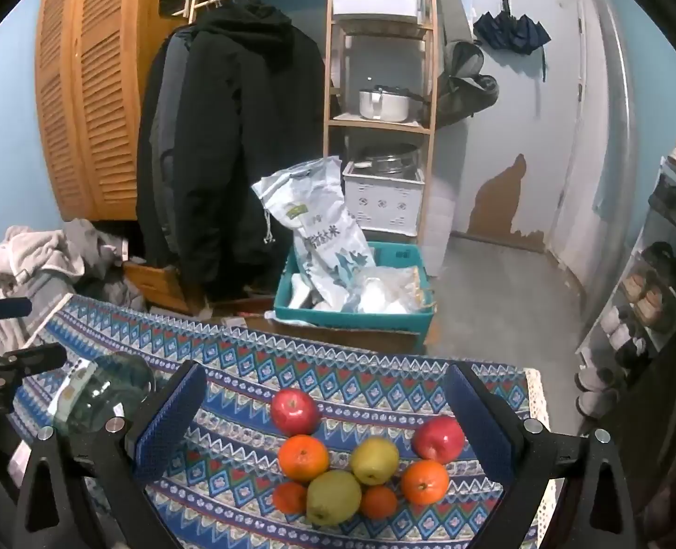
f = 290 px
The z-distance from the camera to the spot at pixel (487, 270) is 136.6 centimeters.
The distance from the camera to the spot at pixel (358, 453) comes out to 31.8 centimeters.
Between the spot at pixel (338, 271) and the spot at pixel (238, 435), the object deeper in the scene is the spot at pixel (338, 271).
